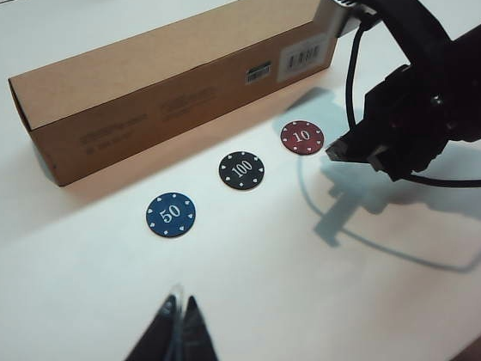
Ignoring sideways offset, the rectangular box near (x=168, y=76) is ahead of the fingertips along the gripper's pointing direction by 8.9 inches.
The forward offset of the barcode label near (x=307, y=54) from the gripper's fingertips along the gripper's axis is 12.2 inches.
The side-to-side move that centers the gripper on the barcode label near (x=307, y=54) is 3.6 inches to the right.
